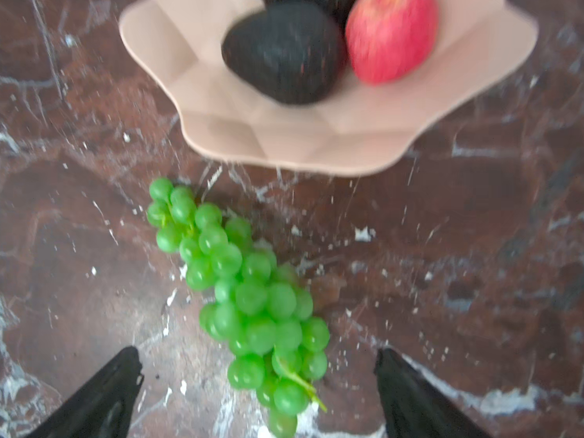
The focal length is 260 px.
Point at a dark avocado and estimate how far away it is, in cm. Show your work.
Location: (282, 48)
Opposite edges: (244, 18), (335, 81)
Size in the image = √((335 − 244)² + (81 − 18)²) = 111 px
Actual size ≈ 7.6 cm
Depth = focal length × actual size ÷ size in the image = 260 × 7.6 ÷ 111 = 17.8 cm
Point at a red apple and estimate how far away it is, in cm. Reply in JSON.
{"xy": [392, 22], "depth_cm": 16.2}
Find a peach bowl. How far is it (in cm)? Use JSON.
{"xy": [345, 136], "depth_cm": 18.0}
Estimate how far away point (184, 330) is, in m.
0.21
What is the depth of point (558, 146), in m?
0.19
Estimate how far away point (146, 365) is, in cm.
21.1
